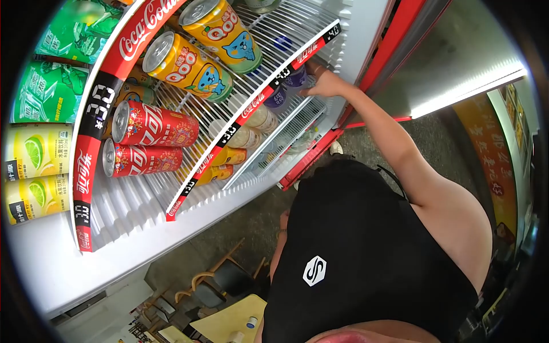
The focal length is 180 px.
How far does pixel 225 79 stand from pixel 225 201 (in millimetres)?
402

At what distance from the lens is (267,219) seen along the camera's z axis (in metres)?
1.632

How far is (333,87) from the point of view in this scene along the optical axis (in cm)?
37.1

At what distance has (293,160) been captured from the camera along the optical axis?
1156 mm

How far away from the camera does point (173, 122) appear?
0.702 ft

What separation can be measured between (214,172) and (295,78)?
12.05 inches

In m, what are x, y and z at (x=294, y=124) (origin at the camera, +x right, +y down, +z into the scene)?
(0.102, -0.258, 0.896)

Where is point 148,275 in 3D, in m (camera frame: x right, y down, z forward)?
(-2.368, 1.891, 2.218)

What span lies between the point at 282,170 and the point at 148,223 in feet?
3.164

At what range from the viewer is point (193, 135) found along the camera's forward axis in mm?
264

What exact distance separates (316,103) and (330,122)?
0.311m

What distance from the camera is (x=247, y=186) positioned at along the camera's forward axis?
2.480ft

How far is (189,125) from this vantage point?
0.249 meters

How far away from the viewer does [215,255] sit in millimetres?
1819

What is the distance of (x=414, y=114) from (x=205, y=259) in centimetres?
255.3

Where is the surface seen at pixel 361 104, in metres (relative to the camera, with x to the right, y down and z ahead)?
(0.202, -0.162, 0.354)

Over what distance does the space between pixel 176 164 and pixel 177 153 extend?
0.020 m

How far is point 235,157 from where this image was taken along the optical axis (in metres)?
0.451
